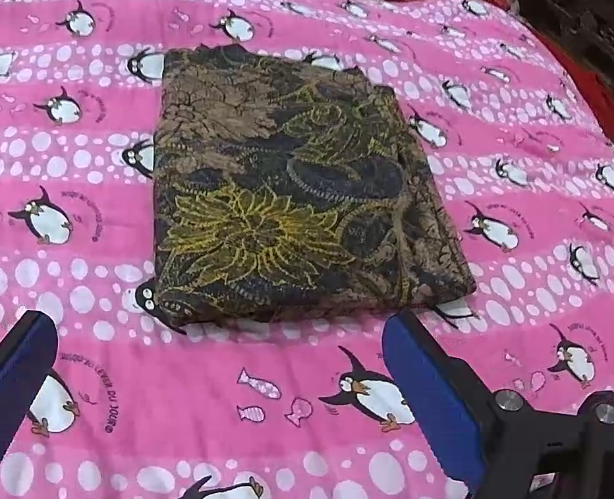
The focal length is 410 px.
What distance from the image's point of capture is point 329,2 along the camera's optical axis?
1.755ft

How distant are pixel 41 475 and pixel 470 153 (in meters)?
0.460

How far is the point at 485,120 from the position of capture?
468 millimetres

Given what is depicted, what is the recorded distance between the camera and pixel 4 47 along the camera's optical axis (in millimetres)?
314

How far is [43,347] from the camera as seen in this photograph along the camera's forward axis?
9.0 cm

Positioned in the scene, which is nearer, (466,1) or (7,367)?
(7,367)

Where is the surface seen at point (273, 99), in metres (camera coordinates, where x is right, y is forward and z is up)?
(-0.027, 0.350, 0.136)

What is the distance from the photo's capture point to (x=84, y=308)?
0.222 m

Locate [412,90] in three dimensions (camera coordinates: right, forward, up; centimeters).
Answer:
(13.0, 43.8, 17.8)

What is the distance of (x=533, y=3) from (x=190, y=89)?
1.373 m

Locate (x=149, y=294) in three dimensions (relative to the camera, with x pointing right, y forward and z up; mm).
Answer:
(-99, 243, -31)

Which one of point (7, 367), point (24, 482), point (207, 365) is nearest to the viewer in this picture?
point (7, 367)

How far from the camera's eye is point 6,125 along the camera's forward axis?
0.284 meters

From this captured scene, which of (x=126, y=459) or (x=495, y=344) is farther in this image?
(x=495, y=344)

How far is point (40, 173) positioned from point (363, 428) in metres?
0.303

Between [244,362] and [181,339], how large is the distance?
0.040 m

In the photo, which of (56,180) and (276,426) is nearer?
(276,426)

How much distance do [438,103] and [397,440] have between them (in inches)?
14.63

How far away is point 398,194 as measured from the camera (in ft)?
0.953

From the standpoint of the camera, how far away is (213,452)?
0.607 feet

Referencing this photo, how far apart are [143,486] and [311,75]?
36.9 centimetres

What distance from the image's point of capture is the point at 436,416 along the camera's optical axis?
0.292ft

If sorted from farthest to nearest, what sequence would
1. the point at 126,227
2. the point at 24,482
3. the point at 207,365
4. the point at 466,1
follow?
the point at 466,1 → the point at 126,227 → the point at 207,365 → the point at 24,482
